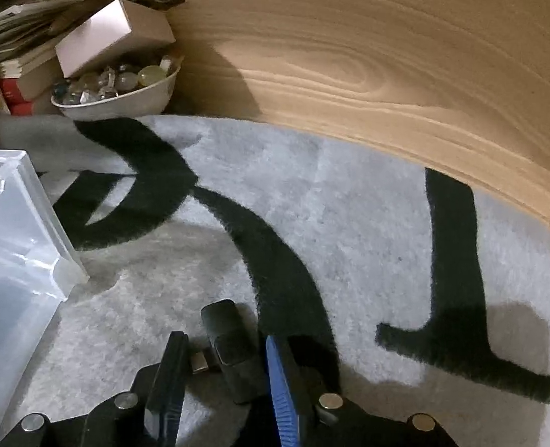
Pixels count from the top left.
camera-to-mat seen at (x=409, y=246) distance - 6.6 inches.
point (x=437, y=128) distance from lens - 9.5 inches.
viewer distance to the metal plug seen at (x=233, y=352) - 4.4 inches.
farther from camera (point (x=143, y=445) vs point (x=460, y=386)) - Point (x=460, y=386).
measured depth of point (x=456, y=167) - 10.2 inches.
